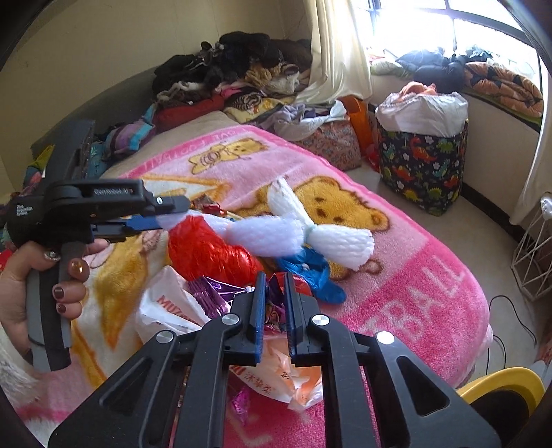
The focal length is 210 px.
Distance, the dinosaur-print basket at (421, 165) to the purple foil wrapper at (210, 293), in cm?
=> Somewhere around 103 centimeters.
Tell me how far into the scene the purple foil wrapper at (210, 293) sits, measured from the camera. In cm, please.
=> Close to 14 centimeters.
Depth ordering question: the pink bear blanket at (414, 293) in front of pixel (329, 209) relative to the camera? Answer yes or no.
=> Yes.
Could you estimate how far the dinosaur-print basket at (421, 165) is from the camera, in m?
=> Estimated at 0.79 meters.
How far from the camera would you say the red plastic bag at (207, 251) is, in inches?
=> The red plastic bag at (207, 251) sits about 7 inches away.
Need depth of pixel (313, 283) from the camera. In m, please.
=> 0.19 meters or so.
